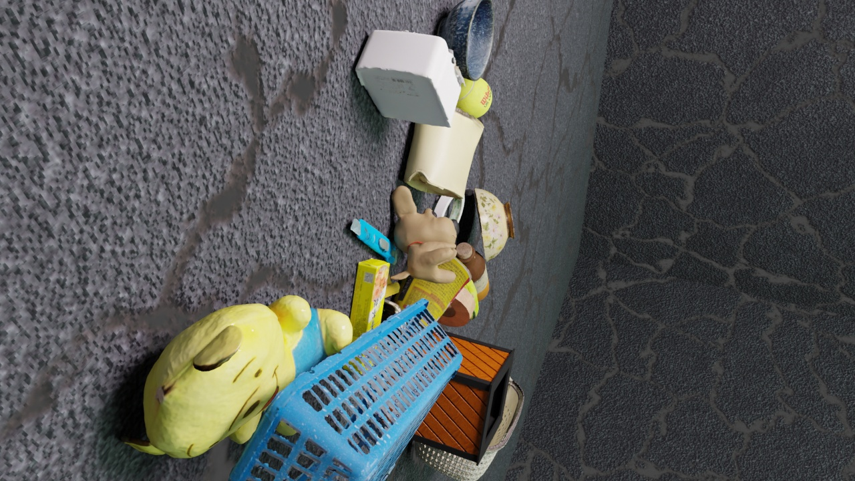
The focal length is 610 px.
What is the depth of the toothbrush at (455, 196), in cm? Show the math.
Edges: (437, 197), (473, 193)
True size across the line of sight ≈ 6.4 cm
Size in pixels = √((473 − 437)² + (197 − 193)²) = 36 px
Depth = focal length × true size / size in pixels = 610 × 6.4 / 36 = 108.4 cm
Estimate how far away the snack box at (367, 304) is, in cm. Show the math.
Edges: (369, 259), (357, 339)
True size across the line of sight ≈ 10.6 cm
Size in pixels = √((369 − 357)² + (339 − 259)²) = 81 px
Depth = focal length × true size / size in pixels = 610 × 10.6 / 81 = 79.8 cm
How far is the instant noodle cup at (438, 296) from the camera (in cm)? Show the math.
Edges: (395, 301), (478, 301)
True size across the line of sight ≈ 12.6 cm
Size in pixels = 478 − 395 = 83 px
Depth = focal length × true size / size in pixels = 610 × 12.6 / 83 = 92.6 cm
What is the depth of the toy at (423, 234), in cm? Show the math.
Edges: (401, 185), (403, 279)
True size across the line of sight ≈ 12.8 cm
Size in pixels = √((403 − 401)² + (279 − 185)²) = 94 px
Depth = focal length × true size / size in pixels = 610 × 12.8 / 94 = 83.1 cm
